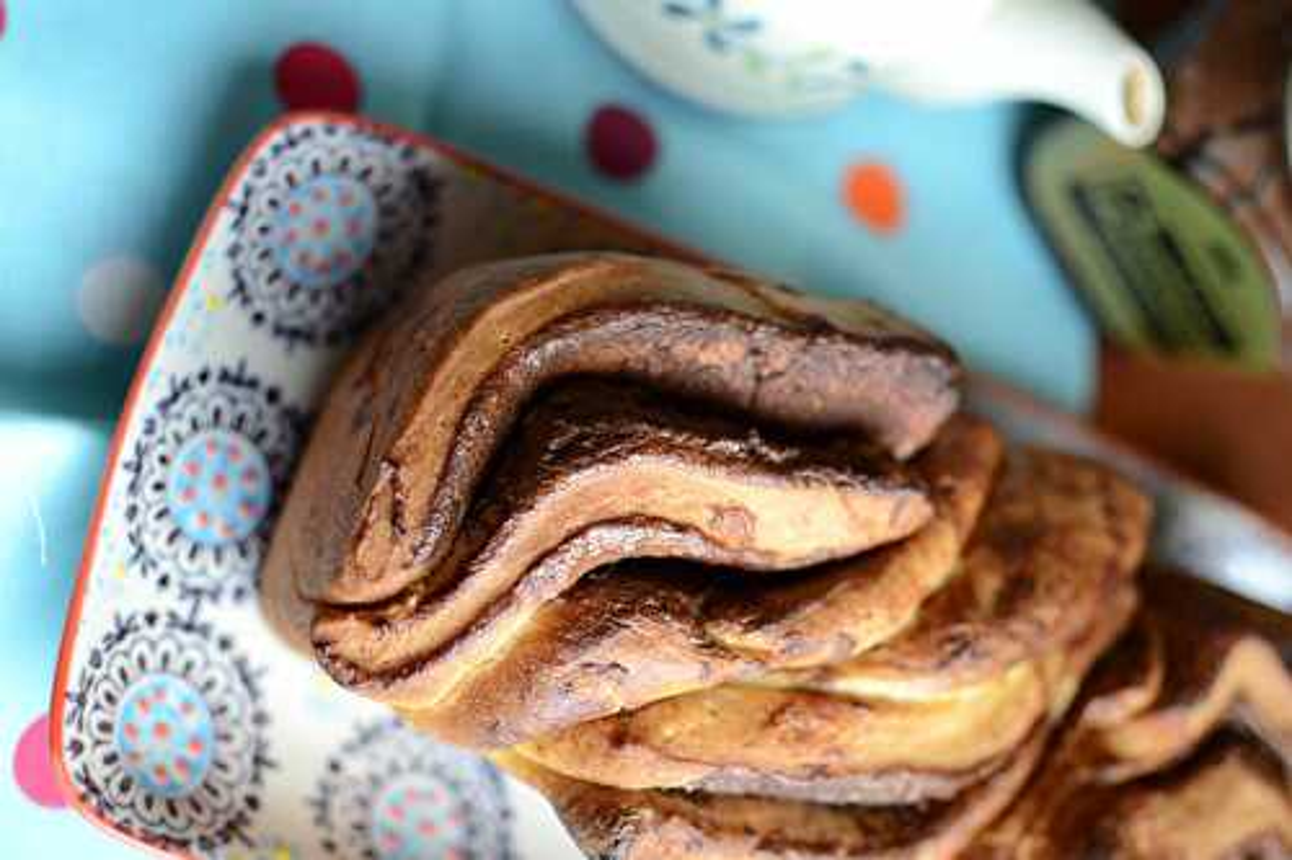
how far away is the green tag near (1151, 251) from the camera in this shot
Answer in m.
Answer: 0.402
